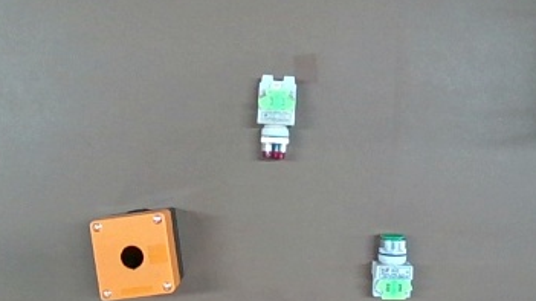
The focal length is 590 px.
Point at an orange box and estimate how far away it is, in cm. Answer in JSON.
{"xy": [133, 243], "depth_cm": 55.6}
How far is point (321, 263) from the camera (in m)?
0.616
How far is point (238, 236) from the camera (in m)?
0.615
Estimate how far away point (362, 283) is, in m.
0.617
